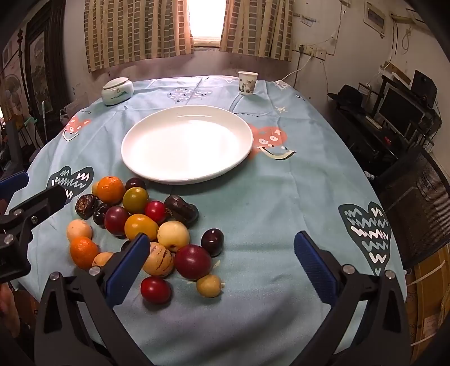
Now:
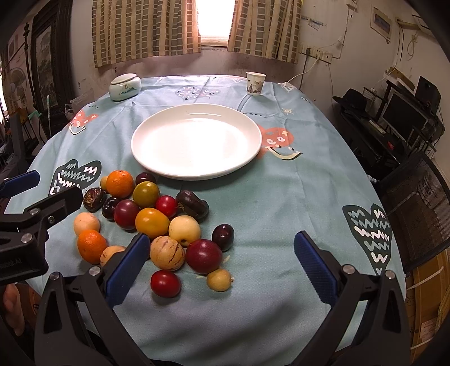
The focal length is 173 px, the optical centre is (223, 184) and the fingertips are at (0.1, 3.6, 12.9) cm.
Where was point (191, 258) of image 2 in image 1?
[180, 264]
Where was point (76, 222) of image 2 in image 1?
[69, 229]
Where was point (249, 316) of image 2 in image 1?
[240, 322]
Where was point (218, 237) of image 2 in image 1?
[208, 242]
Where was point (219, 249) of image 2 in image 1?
[208, 254]
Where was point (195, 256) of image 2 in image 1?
[184, 262]
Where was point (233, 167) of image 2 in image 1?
[223, 170]
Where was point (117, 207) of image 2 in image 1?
[107, 214]
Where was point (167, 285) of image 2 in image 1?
[157, 291]
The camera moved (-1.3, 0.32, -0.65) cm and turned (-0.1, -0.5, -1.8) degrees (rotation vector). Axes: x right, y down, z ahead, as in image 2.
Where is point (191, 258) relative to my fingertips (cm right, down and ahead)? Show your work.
Match in image 1: (180, 264)
Lens distortion: too large to triangulate
Depth by eye: about 16.7 cm
Right of the camera: about -3.3 cm
Down from the camera: about 7.8 cm
From the fingertips = (right, down, depth) - fingertips = (-3.3, 7.8, 16.7) - (0.1, 3.6, 12.9) = (-3.4, 4.2, 3.8) cm
Between the fingers? no
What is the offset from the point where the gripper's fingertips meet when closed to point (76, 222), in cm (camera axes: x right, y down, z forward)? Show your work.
Match in image 1: (69, 229)
Lens distortion: too large to triangulate
Depth by eye: about 17.7 cm
Right of the camera: about -21.1 cm
Down from the camera: about 5.5 cm
From the fingertips = (right, down, depth) - fingertips = (-21.1, 5.5, 17.7) - (0.1, 3.6, 12.9) = (-21.2, 1.9, 4.8) cm
Between the fingers? no
